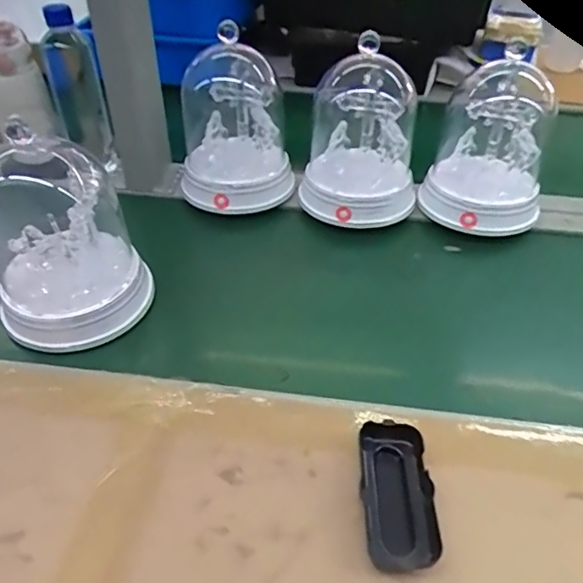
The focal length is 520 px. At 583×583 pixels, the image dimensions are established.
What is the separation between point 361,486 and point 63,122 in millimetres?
624

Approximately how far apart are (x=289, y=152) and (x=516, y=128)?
283 mm

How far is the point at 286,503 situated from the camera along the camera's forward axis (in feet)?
1.300

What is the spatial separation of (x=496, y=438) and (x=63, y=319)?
0.399m

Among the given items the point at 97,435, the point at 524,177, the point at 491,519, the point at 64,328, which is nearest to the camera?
the point at 491,519

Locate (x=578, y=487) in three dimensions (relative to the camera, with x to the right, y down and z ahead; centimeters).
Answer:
(22.4, 15.3, 40.7)

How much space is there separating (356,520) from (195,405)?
6.60 inches

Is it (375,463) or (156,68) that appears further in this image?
(156,68)

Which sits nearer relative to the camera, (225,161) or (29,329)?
(29,329)

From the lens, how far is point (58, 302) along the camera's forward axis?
50.6cm

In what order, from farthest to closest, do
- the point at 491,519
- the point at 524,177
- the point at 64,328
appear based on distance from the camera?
1. the point at 524,177
2. the point at 64,328
3. the point at 491,519

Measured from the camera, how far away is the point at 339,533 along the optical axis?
37.9 cm

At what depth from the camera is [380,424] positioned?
426 millimetres

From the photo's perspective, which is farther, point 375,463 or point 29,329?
point 29,329

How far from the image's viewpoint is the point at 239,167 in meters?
0.686

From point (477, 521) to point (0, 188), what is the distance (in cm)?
47.6

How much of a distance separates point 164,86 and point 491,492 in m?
0.617

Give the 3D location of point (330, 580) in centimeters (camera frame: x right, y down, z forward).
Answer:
(2.6, 19.8, 35.6)

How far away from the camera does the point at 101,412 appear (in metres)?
0.456

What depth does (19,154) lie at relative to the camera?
0.445 meters

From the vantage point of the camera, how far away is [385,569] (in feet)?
1.182

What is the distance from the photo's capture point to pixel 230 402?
469 millimetres

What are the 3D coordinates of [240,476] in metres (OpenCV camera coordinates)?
(-0.041, 0.148, 0.415)
